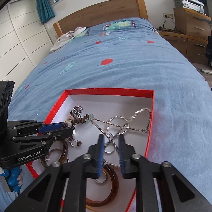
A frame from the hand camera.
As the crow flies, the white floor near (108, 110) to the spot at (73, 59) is 43.0 cm.
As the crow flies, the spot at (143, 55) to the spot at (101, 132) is 30.5 cm.
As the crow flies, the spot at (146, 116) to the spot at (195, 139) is 9.3 cm.
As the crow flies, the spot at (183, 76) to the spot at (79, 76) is 31.4 cm.
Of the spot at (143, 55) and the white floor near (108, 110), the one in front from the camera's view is the white floor near (108, 110).
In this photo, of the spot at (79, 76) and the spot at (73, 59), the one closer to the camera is the spot at (79, 76).
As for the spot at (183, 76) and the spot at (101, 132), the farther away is the spot at (183, 76).
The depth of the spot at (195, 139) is 10.2 cm.
